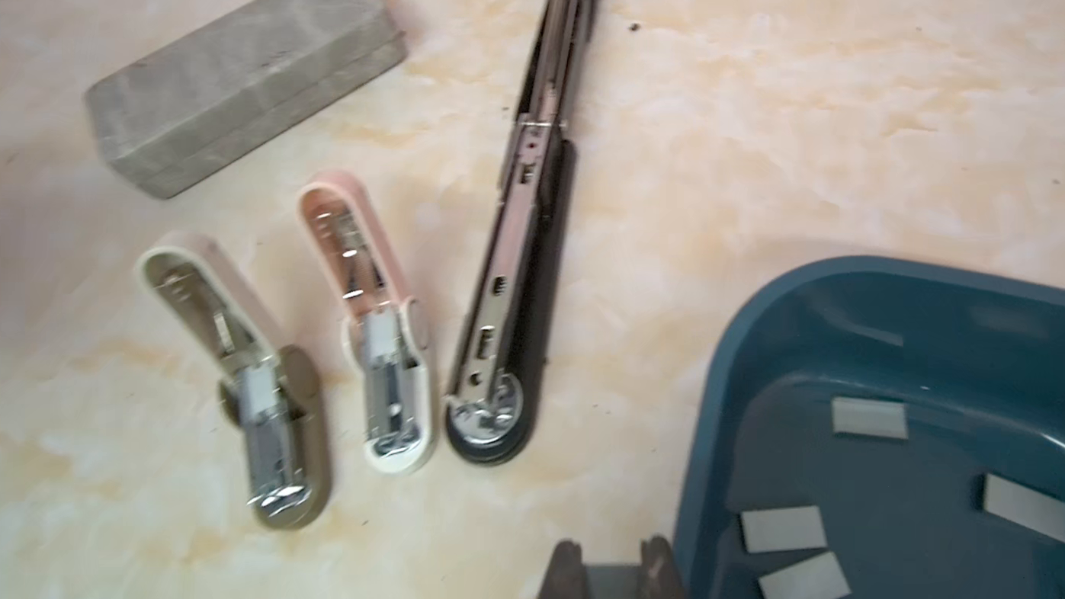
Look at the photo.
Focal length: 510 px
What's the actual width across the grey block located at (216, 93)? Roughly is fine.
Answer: 70mm
